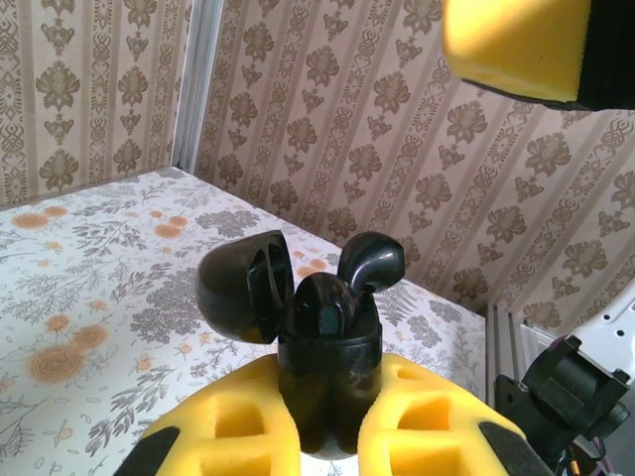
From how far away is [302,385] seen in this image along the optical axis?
0.07 m

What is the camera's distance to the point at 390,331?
57.8 cm

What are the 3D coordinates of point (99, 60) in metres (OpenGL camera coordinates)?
(-0.356, 0.286, -0.615)

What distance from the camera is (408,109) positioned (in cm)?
68.6

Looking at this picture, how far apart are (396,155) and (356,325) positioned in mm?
682

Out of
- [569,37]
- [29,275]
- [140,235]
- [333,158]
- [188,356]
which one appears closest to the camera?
[569,37]

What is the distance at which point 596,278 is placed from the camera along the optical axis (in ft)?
2.17

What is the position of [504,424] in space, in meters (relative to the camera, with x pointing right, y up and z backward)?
(0.029, -0.030, -0.061)

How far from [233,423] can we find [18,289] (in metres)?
0.49

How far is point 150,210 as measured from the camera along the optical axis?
660mm

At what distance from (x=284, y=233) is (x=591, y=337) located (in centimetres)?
50.2

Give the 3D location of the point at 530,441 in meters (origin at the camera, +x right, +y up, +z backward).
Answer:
(0.238, -0.231, -0.435)

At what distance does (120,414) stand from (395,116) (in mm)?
606

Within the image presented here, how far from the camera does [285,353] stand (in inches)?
2.74

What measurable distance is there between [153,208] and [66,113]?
0.19m

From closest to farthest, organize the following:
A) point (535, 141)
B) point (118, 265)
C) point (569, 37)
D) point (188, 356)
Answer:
point (569, 37) < point (188, 356) < point (118, 265) < point (535, 141)

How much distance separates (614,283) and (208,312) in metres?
0.79

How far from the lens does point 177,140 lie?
2.821 ft

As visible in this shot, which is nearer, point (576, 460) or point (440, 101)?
point (576, 460)

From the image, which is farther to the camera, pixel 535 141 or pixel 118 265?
pixel 535 141

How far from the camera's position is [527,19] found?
0.11m

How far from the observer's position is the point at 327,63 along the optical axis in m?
0.71

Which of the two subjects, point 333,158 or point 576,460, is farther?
point 333,158
